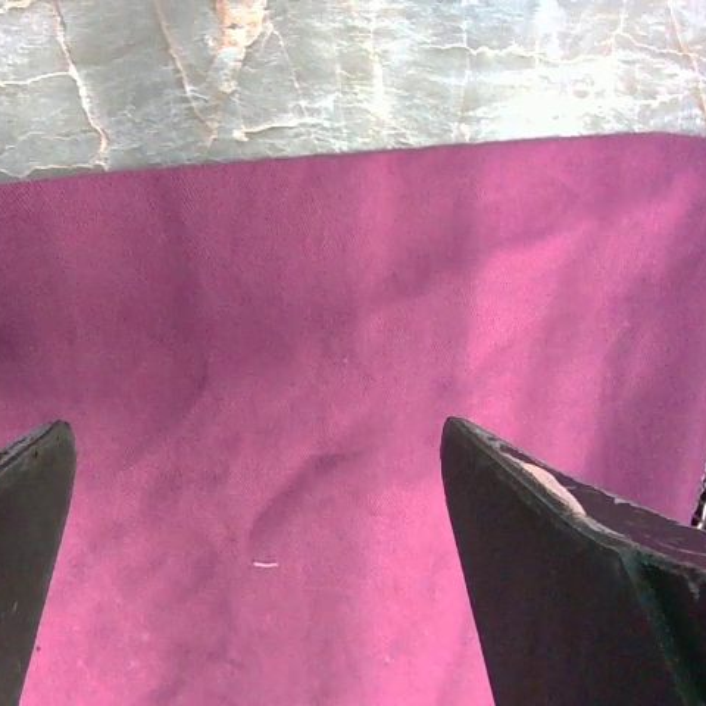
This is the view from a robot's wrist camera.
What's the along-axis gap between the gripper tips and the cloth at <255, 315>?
~0.032 metres
